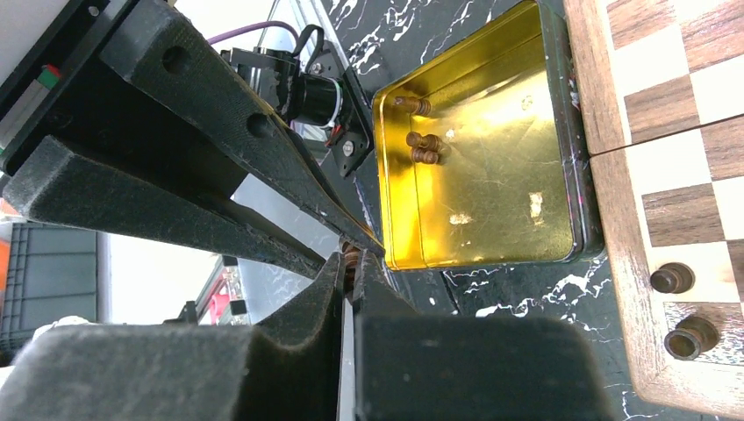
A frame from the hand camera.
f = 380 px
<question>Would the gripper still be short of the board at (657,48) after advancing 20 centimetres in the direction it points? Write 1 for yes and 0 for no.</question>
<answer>0</answer>
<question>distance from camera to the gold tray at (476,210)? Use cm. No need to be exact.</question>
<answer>32</answer>
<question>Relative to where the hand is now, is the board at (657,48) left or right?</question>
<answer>right</answer>
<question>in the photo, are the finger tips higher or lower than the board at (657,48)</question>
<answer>lower</answer>
